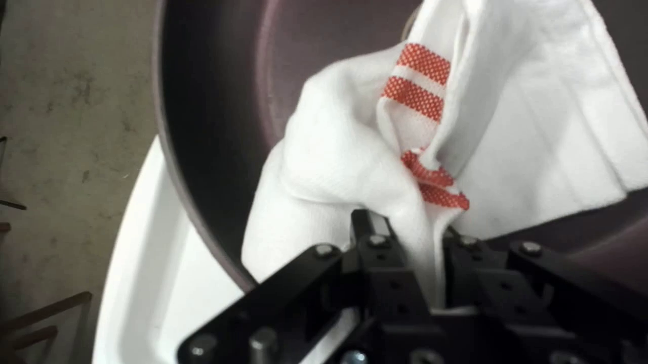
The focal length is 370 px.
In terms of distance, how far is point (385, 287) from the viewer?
0.097 metres

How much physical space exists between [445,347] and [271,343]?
1.50 inches

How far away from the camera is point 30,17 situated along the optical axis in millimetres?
1606

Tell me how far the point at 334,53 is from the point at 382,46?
29 mm

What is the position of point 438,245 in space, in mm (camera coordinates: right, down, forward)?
(41, 23, 132)

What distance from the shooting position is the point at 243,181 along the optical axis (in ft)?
0.714

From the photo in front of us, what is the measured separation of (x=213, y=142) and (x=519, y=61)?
162 mm

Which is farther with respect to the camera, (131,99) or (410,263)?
(131,99)

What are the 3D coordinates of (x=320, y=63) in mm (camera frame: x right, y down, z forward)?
(-2, -72, 224)

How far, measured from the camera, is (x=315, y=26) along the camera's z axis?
0.742 feet

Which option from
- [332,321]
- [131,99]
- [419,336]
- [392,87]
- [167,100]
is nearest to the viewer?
[419,336]

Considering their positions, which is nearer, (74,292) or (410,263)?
(410,263)

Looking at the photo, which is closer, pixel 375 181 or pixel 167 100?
pixel 375 181

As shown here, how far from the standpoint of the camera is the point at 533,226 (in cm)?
17.7

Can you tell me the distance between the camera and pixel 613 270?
0.157m

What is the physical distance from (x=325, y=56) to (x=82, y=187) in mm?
1557

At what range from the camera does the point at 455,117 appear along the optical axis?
0.509 feet

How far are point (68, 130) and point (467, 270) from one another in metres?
1.763

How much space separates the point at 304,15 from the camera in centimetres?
22.9

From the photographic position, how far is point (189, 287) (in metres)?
0.262

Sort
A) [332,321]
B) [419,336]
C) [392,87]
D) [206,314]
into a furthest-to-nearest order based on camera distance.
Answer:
[206,314], [392,87], [332,321], [419,336]

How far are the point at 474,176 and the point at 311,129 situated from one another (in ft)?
0.267

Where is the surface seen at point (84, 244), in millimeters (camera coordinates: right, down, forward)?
(-929, 244, 1443)
